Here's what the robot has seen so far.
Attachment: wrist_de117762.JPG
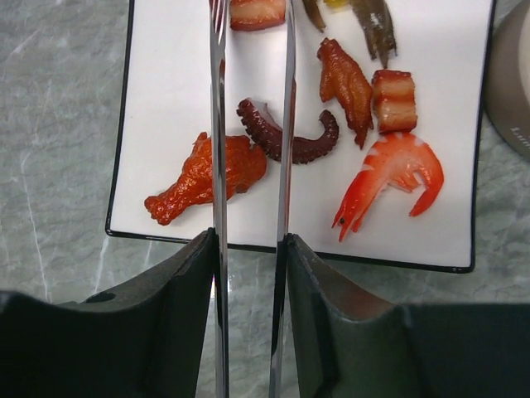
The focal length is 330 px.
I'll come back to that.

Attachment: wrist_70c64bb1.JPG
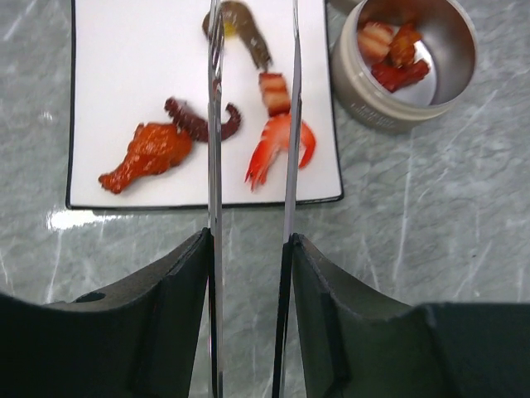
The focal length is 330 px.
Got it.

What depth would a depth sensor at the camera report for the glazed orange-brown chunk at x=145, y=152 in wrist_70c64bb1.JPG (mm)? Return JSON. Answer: {"result_mm": 236}
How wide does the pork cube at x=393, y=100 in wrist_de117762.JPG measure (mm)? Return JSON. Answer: {"result_mm": 22}
